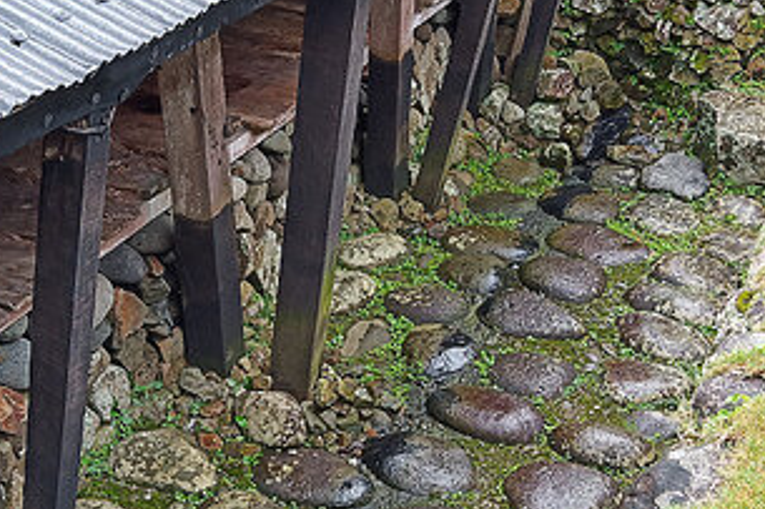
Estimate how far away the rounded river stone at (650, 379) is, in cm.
320.5
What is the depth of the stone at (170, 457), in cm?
277.6
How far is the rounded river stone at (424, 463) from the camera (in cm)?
290.2
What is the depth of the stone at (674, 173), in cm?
427.9
